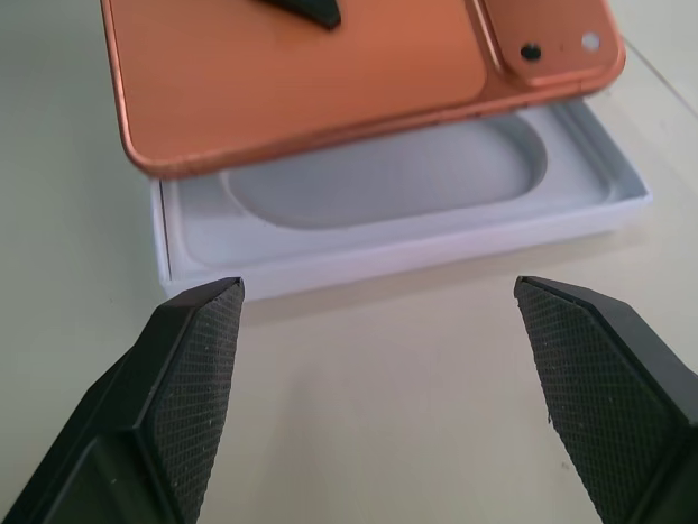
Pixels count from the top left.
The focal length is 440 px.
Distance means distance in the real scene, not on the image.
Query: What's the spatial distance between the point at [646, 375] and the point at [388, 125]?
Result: 10.8 cm.
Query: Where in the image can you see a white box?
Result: [437, 235]
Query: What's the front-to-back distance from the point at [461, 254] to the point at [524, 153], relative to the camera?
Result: 3.8 cm.
